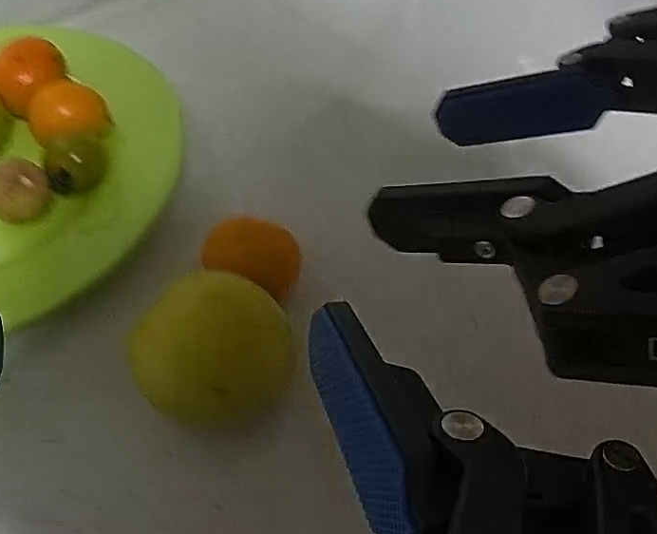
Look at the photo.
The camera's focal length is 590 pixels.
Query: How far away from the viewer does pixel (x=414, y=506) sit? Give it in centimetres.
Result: Pixel (x=414, y=506) sits about 7.5 cm away.
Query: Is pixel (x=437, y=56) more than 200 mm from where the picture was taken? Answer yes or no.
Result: yes
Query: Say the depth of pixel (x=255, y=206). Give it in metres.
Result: I'd say 0.254 m.
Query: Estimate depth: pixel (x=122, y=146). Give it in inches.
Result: Around 9.8 in.
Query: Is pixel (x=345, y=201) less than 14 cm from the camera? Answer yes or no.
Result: no
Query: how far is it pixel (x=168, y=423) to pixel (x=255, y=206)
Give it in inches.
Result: Looks like 4.2 in.
